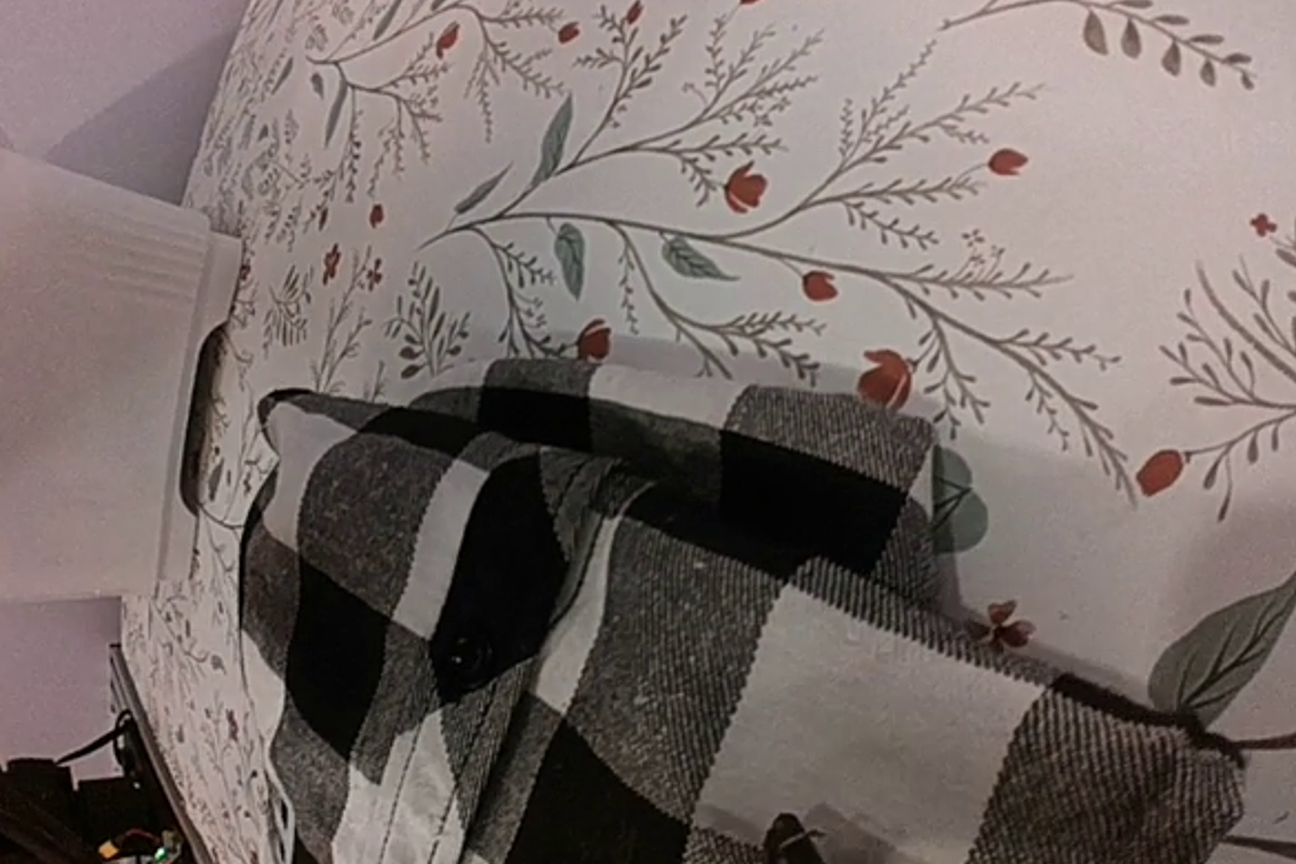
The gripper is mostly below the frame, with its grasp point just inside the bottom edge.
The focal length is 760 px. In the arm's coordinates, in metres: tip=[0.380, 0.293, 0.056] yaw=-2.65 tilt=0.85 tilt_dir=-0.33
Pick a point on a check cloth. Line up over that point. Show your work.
Check cloth: pixel (583, 619)
Going straight down, the gripper lands at: (748, 821)
Error right in the picture ≈ -0.039 m
Error up in the picture ≈ 0.030 m
Picture right, in the arm's axes = (cos(yaw), sin(yaw)) = (cos(-2.65), sin(-2.65)) = (-0.882, -0.472)
Picture up, in the arm's axes = (-sin(yaw), cos(yaw)) = (0.472, -0.882)
Move = error right × picture right + error up × picture up = -0.039 × (-0.882, -0.472) + 0.030 × (0.472, -0.882) = (0.049, -0.008) m
New position = tip + move = (0.380, 0.293) + (0.049, -0.008) = (0.429, 0.285) m
Distance to move = √(0.049² + (-0.008)²) = 0.050 m
Lined up before the move (within 0.02 m)? 0.050 ≥ 0.02, so no
